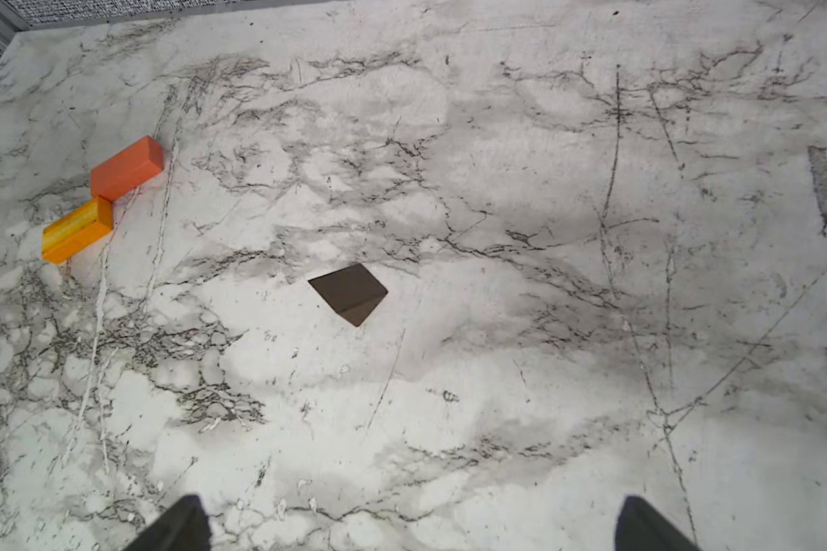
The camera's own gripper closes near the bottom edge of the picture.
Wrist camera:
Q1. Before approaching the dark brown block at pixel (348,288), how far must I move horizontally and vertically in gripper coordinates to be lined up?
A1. 3.5 cm to the left, 4.2 cm down

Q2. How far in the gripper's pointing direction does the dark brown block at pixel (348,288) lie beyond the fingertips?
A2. 16.8 cm

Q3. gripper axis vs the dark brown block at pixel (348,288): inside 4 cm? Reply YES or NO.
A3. NO

